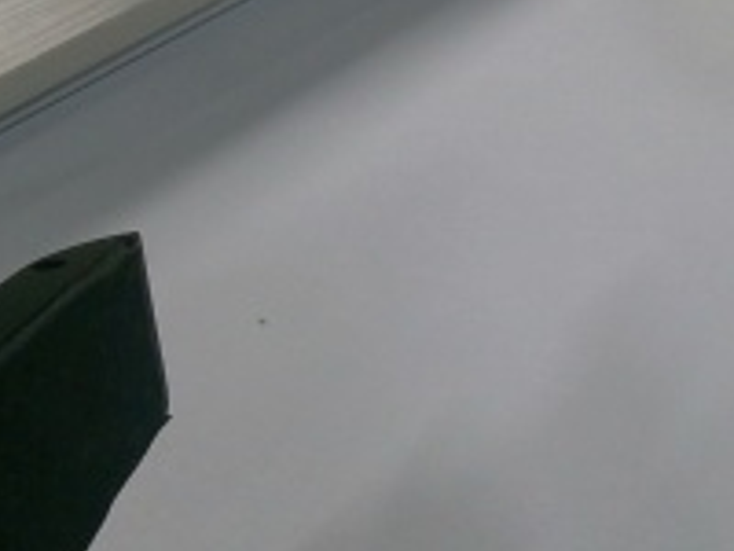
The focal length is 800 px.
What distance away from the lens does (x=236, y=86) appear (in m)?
0.213

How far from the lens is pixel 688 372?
0.512 ft

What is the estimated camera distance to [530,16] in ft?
0.732

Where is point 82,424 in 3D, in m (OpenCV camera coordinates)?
(-0.028, 0.015, 0.083)

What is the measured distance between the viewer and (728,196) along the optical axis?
0.182 m

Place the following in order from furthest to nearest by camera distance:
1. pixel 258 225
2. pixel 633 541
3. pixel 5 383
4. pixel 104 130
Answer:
pixel 104 130 > pixel 258 225 > pixel 633 541 > pixel 5 383

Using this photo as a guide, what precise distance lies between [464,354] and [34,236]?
100 mm

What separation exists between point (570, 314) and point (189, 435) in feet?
0.265

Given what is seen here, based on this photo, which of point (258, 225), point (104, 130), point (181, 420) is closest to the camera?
point (181, 420)

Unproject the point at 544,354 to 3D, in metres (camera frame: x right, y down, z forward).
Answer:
(0.037, 0.016, 0.161)

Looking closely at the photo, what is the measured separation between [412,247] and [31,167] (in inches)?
3.71

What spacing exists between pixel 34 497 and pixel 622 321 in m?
0.123

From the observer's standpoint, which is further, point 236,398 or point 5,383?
point 236,398

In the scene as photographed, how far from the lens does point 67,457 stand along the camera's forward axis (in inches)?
3.18

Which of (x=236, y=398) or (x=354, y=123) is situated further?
(x=354, y=123)

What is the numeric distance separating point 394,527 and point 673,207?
99mm

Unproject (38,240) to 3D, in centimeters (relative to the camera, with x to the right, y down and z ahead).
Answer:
(-7.2, -0.8, 18.6)

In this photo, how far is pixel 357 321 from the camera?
16.8 cm

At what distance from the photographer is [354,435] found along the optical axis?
0.153 metres

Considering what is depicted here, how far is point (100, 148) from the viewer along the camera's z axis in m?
0.202

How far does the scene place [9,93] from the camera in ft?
0.658
